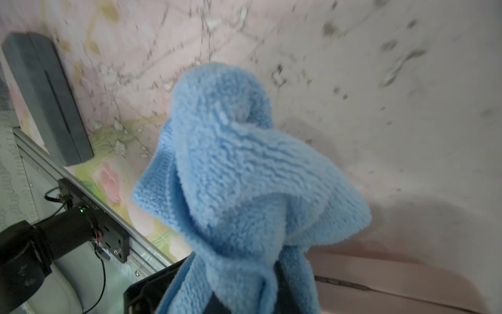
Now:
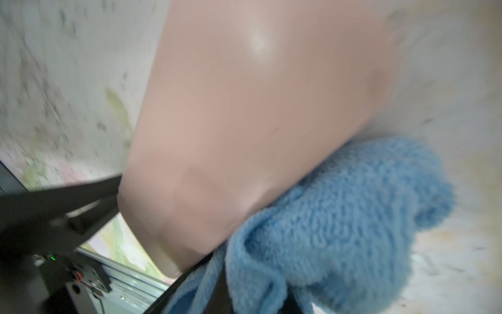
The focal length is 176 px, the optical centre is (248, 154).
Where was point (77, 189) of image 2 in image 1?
moved
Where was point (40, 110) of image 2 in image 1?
hidden
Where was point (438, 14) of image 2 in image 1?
out of view
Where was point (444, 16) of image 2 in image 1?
out of view
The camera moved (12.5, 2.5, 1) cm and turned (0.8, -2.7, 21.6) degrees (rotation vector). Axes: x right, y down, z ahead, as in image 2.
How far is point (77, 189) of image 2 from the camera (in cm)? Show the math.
Match in image 1: it moved, so can't triangulate
Estimated depth: about 11.2 cm
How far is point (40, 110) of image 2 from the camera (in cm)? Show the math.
Match in image 1: hidden, so can't triangulate
Estimated depth: about 16.2 cm
